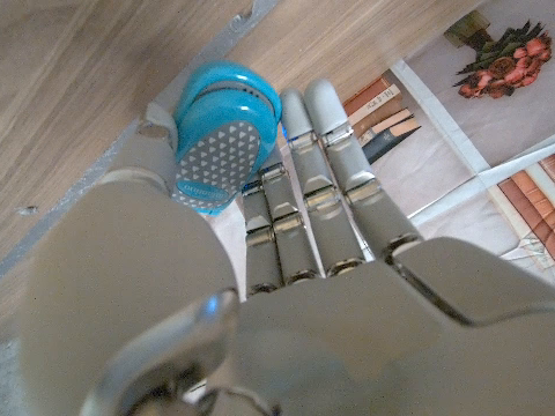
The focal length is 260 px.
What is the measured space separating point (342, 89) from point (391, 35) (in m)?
0.07

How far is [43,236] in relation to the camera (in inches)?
9.96

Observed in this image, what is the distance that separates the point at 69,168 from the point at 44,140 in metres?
0.04

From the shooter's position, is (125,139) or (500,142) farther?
(500,142)

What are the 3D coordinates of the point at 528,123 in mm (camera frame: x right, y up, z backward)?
(293, 92, -346)

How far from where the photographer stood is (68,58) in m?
0.12

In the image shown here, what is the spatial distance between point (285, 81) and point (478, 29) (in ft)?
0.93

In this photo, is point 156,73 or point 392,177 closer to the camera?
point 156,73

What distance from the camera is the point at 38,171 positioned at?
173 millimetres

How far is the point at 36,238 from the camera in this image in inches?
9.82

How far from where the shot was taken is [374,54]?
32.9cm

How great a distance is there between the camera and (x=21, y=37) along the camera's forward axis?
4.07 inches

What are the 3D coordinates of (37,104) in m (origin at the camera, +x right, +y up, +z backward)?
(-0.137, 0.054, -0.132)

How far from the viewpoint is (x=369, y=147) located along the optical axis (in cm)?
39.2

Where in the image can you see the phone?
(220, 136)

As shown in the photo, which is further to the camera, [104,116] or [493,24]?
[493,24]

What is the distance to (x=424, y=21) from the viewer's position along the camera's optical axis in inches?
12.98

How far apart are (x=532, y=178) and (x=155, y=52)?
1.385 feet
